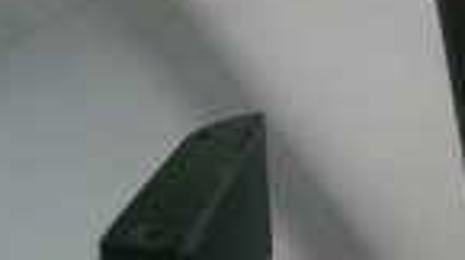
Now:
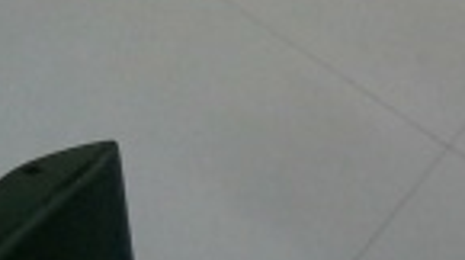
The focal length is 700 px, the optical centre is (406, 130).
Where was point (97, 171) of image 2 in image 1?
on the gripper
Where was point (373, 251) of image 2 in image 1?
out of view
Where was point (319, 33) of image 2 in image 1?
out of view
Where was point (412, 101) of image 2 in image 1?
out of view
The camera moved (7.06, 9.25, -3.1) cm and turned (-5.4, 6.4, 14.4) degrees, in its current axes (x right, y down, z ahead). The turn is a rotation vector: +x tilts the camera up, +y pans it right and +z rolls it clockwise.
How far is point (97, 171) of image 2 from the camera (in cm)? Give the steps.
In image 1: it moves with the camera, so can't triangulate
Estimated depth ≈ 8.3 cm
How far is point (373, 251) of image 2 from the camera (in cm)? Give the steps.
In image 1: out of view, so can't triangulate
Estimated depth ≈ 19.0 cm
